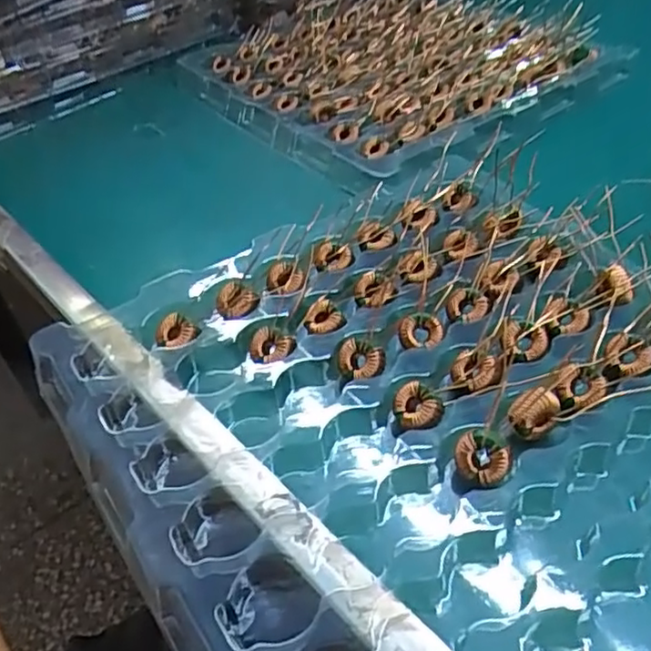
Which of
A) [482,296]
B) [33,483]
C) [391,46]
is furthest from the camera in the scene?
[33,483]

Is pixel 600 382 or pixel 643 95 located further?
pixel 643 95

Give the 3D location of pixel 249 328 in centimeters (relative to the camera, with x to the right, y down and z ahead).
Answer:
(-3.8, 0.1, 33.4)

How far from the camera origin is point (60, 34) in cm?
57.7

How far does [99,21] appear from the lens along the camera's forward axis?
56.6 cm

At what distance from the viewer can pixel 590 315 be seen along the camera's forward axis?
32.5cm

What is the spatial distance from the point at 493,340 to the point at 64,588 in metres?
0.930

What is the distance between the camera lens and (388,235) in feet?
1.255

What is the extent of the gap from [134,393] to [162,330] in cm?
3.4

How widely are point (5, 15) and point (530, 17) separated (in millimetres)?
446

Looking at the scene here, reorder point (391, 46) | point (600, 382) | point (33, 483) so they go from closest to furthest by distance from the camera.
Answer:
point (600, 382), point (391, 46), point (33, 483)

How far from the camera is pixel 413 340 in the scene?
0.324 metres

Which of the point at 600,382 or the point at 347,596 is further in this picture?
the point at 600,382

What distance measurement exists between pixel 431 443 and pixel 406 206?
172 millimetres

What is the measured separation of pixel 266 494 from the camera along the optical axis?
0.276 m

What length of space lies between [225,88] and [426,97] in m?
0.174

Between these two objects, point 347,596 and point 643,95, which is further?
point 643,95

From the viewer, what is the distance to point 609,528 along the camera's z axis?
0.246 meters

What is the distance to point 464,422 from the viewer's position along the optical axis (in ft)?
0.915

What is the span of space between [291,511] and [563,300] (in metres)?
0.174

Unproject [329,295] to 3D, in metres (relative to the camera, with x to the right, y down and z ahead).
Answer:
(0.002, -0.016, 0.343)

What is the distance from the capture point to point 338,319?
332 millimetres

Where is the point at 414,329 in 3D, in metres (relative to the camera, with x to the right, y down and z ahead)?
(0.044, 0.002, 0.325)
